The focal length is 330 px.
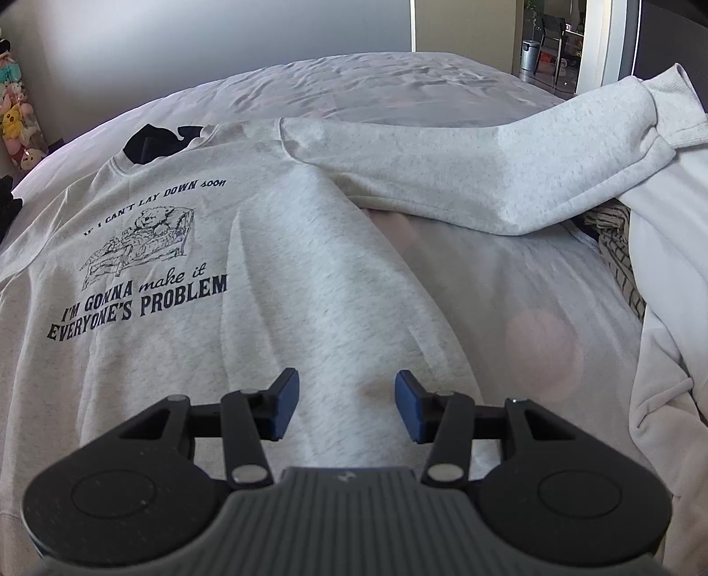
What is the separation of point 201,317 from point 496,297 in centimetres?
22.9

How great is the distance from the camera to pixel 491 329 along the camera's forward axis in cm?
22.2

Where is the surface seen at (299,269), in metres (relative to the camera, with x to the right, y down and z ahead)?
(-0.043, -0.015, 0.261)

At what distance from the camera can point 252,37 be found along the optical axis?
1384 millimetres

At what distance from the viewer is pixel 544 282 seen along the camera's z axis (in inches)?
9.81

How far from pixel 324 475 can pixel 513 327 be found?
0.208m

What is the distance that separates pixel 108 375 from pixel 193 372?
3.21 inches

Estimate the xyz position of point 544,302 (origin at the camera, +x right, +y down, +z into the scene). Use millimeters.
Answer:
(153, 10, 236)

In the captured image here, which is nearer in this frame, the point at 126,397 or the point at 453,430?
the point at 453,430

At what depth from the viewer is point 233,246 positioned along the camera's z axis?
0.292m

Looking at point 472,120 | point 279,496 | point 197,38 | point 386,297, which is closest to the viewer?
point 279,496

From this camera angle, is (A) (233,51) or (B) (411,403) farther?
(A) (233,51)

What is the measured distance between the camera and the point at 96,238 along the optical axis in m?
0.330

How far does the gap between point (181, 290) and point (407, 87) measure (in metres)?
0.607

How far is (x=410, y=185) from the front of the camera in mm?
317

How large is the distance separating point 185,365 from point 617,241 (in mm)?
399

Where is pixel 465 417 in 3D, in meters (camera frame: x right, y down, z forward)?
(0.029, 0.033, 0.078)

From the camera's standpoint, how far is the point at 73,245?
0.321m

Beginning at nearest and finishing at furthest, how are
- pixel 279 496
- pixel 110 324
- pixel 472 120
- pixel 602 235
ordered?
1. pixel 279 496
2. pixel 110 324
3. pixel 602 235
4. pixel 472 120

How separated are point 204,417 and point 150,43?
6.876ft

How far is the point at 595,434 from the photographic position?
162 mm

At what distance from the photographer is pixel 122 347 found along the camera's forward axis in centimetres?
22.4

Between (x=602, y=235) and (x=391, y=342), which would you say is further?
(x=602, y=235)
